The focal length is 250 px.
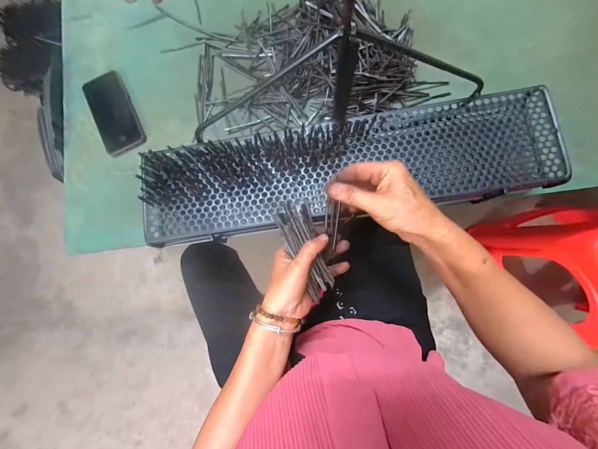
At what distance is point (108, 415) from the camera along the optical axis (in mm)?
1015

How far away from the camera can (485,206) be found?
965mm

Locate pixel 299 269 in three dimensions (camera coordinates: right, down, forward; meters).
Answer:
(0.000, 0.052, 0.295)

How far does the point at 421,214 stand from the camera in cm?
25.5

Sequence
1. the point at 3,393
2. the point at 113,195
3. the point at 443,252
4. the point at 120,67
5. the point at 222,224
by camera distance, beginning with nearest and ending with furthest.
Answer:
the point at 443,252
the point at 222,224
the point at 113,195
the point at 120,67
the point at 3,393

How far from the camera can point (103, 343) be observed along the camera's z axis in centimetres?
106.6

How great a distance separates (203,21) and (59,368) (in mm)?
1447

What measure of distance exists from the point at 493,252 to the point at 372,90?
750 mm

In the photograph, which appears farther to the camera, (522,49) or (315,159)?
(522,49)

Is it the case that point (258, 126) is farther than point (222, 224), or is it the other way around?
point (258, 126)

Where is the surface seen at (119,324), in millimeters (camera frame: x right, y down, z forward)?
(-746, 414, 1055)

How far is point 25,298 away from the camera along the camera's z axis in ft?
3.446

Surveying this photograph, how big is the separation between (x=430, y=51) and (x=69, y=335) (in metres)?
1.616

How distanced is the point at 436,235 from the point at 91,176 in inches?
22.52

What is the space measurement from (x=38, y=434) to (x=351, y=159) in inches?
61.80

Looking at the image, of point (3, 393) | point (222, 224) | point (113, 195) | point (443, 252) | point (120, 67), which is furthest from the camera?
point (3, 393)

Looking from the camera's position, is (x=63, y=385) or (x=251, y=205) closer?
(x=251, y=205)

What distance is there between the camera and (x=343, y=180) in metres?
0.297

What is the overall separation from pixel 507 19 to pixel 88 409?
1784 millimetres

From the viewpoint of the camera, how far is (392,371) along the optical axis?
27.1 centimetres

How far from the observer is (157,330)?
1067mm

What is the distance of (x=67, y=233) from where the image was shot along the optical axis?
1.535 ft

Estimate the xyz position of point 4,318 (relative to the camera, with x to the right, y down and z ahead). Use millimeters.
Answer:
(-1164, 373, 1002)
